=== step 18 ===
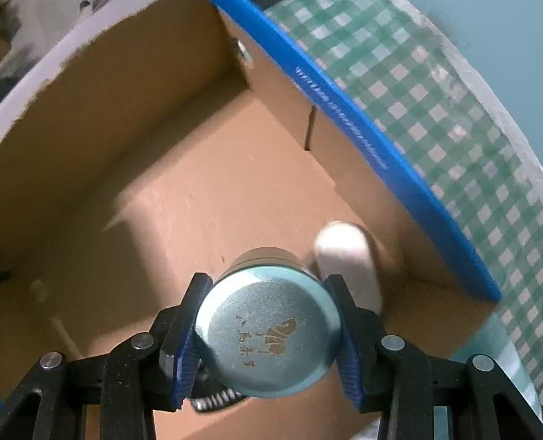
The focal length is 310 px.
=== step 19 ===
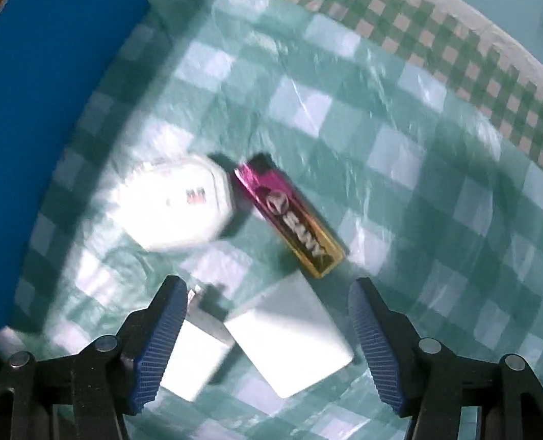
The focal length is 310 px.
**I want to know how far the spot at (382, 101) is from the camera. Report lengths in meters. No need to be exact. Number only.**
0.18

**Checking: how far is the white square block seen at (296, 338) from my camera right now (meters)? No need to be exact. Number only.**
0.16

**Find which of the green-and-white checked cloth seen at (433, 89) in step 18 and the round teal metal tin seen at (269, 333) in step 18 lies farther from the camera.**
green-and-white checked cloth

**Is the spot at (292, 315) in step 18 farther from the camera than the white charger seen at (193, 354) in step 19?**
No

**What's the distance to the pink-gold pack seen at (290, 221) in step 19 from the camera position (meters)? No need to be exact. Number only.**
0.17

